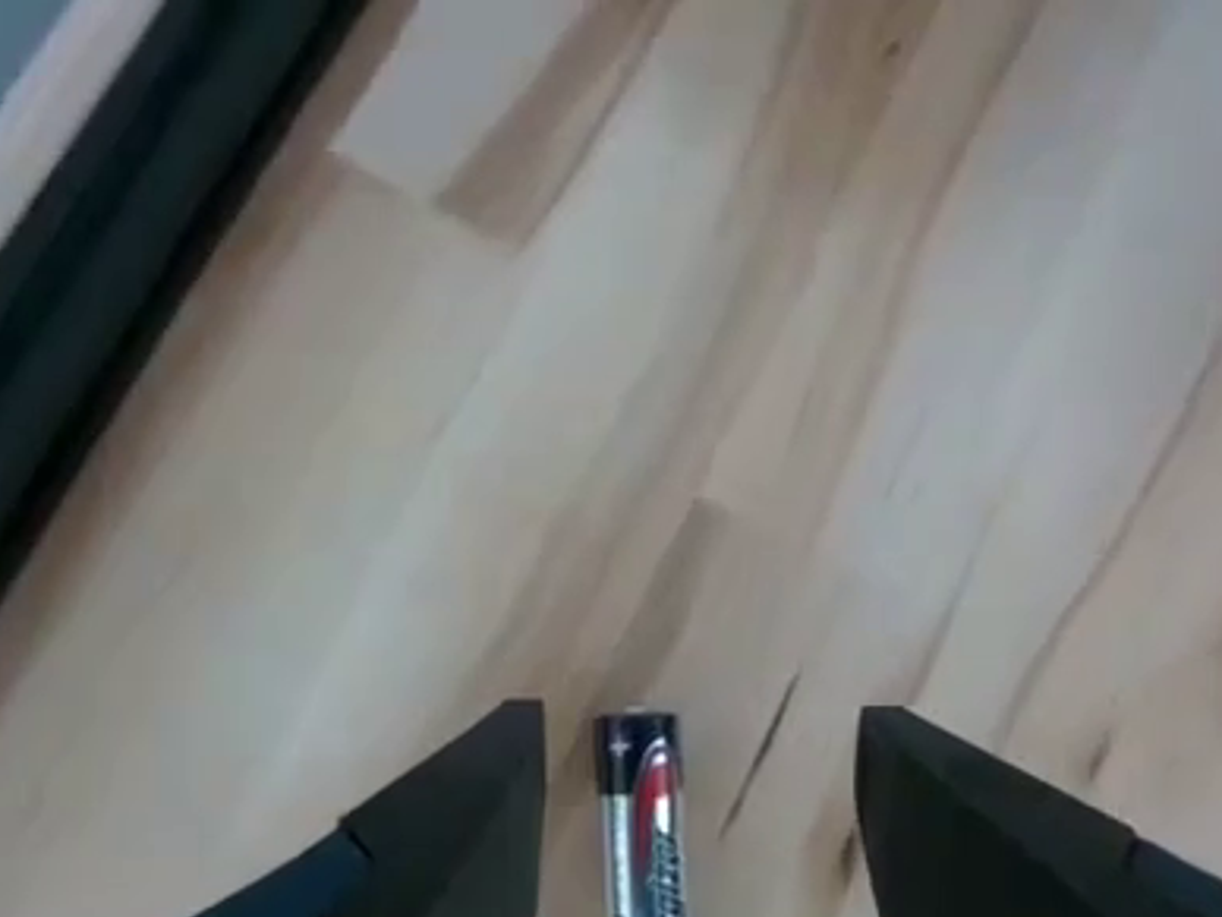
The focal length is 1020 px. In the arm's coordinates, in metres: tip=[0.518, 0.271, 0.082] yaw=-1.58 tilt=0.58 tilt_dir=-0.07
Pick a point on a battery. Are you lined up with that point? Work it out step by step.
Battery: pixel (640, 773)
Spot straight below the gripper: (664, 776)
Error right in the picture ≈ -0.004 m
Error up in the picture ≈ 0.001 m
Picture right, in the arm's axes = (cos(yaw), sin(yaw)) = (cos(-1.58), sin(-1.58)) = (-0.009, -1.000)
Picture up, in the arm's axes = (-sin(yaw), cos(yaw)) = (1.000, -0.009)
Move = error right × picture right + error up × picture up = -0.004 × (-0.009, -1.000) + 0.001 × (1.000, -0.009) = (0.001, 0.004) m
New position = tip + move = (0.518, 0.271) + (0.001, 0.004) = (0.519, 0.275) m
Distance to move = √(0.001² + 0.004²) = 0.004 m
Lined up (within 0.02 m)? 0.004 < 0.02, so yes
